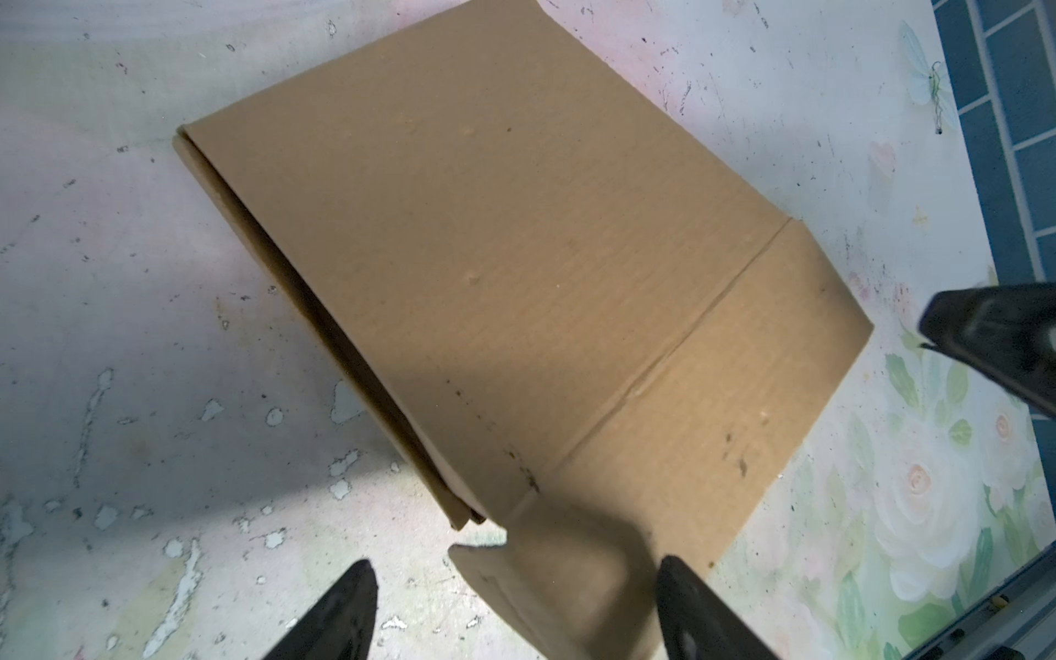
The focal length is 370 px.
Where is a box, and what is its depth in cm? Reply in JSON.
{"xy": [595, 335], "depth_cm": 11.1}
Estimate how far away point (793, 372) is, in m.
0.124
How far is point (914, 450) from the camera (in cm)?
31.1
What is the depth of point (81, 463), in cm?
14.2
